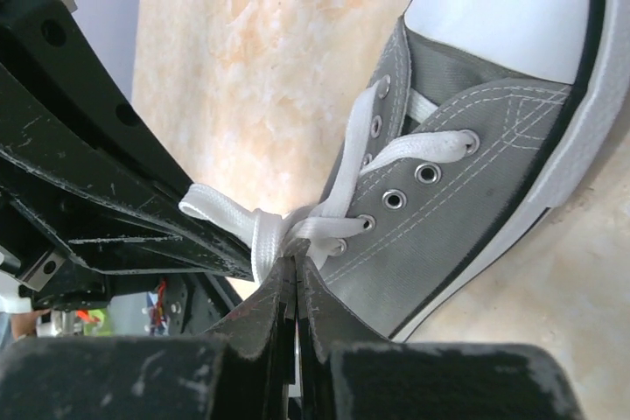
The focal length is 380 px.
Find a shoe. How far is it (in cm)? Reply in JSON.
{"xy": [486, 107], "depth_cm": 12.2}
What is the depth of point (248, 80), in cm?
32.2
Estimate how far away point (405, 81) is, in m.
0.14
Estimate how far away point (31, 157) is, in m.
0.12
